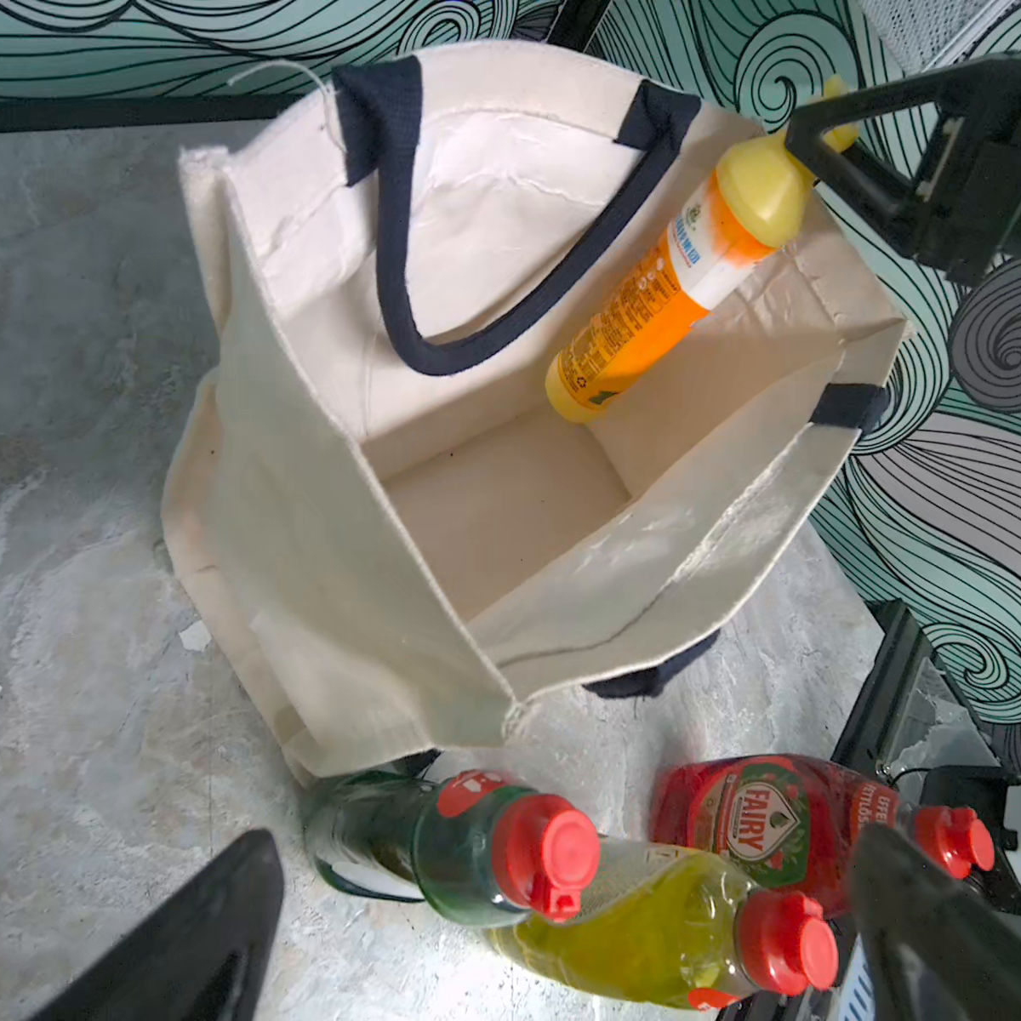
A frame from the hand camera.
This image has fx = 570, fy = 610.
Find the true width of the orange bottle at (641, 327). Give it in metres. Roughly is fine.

0.05 m

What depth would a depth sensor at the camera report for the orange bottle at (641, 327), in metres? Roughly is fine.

0.35 m

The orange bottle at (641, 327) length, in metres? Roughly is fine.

0.21 m

